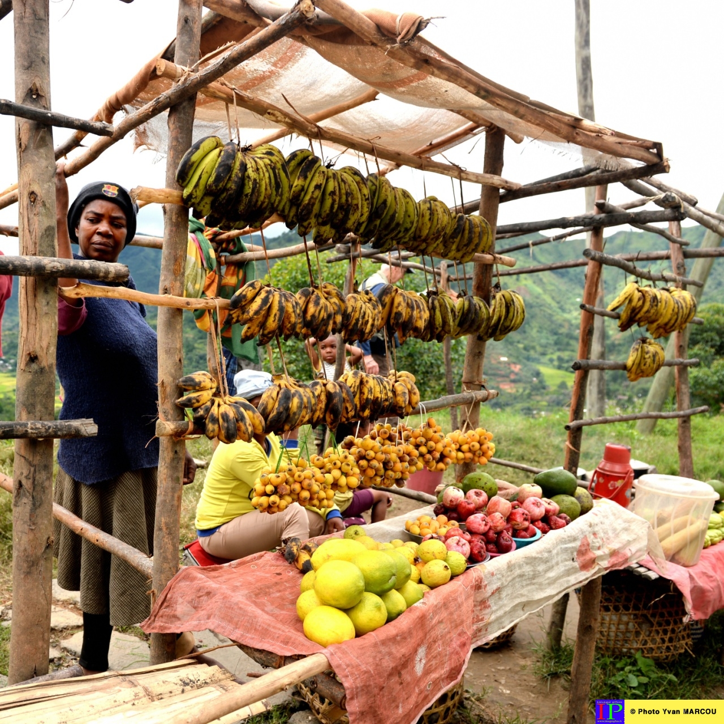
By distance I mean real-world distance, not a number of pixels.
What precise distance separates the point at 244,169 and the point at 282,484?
1269 millimetres

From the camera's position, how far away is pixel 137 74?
7.44 feet

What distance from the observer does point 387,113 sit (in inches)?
134

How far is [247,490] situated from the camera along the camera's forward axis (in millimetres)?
3234

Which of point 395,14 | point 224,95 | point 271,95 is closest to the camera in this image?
point 395,14

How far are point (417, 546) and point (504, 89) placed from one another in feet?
6.35

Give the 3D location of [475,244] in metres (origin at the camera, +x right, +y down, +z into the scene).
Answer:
(0.64, -0.66, 3.39)

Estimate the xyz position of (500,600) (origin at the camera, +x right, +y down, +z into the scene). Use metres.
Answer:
(0.58, 0.99, 2.51)

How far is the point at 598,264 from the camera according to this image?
425 centimetres

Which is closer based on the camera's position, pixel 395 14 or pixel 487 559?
pixel 395 14

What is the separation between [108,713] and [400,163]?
8.53 ft

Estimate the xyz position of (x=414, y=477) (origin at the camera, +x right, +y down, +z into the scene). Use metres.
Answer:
(0.53, 1.16, 6.10)

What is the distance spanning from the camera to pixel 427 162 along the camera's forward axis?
126 inches

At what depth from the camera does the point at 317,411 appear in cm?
262

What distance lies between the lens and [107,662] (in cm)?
276

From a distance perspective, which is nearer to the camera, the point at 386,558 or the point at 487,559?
the point at 386,558

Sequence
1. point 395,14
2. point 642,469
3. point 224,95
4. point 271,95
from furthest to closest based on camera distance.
1. point 642,469
2. point 271,95
3. point 224,95
4. point 395,14

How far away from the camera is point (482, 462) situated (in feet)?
11.2

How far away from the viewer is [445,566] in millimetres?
2352

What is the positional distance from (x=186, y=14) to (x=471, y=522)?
7.64ft

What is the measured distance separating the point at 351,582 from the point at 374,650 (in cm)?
21

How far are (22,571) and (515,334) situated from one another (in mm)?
19511

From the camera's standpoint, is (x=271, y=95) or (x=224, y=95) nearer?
(x=224, y=95)
